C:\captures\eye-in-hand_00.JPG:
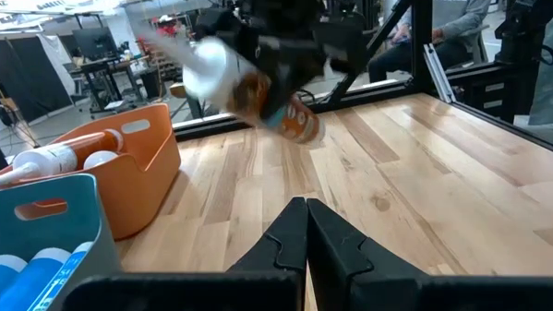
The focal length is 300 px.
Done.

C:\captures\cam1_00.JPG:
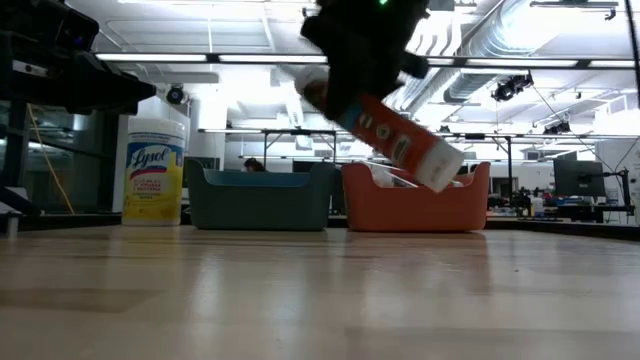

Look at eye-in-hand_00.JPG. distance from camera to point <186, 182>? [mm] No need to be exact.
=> 560
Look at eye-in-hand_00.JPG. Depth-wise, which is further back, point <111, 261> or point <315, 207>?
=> point <111, 261>
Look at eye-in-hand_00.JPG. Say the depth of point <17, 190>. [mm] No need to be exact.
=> 351
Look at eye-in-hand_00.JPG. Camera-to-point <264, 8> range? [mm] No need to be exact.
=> 292
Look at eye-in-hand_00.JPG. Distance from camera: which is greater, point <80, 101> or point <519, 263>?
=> point <80, 101>
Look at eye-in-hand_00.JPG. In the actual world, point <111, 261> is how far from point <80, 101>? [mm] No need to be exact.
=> 4518
